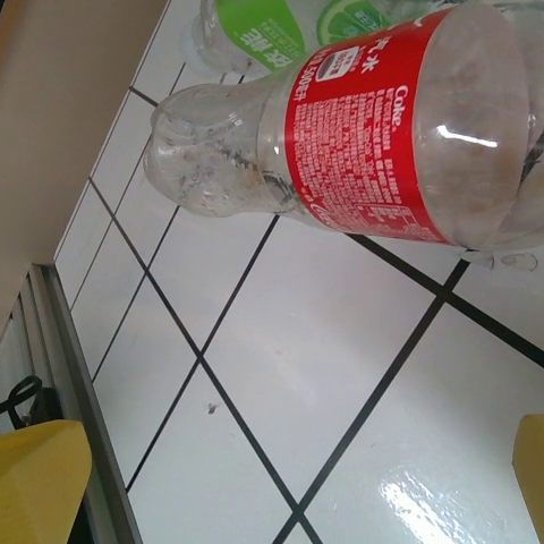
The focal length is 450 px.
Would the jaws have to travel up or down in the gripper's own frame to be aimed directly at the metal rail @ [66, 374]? down
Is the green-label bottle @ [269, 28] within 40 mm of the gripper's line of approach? no
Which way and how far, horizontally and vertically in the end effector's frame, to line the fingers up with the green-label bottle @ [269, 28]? left by 12 mm / up by 82 mm
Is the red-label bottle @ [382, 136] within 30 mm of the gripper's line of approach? no
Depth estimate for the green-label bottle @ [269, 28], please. approximately 189 mm
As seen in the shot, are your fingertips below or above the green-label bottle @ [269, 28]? below
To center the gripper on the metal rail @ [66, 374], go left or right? left
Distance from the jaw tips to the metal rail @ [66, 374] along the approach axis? approximately 230 mm
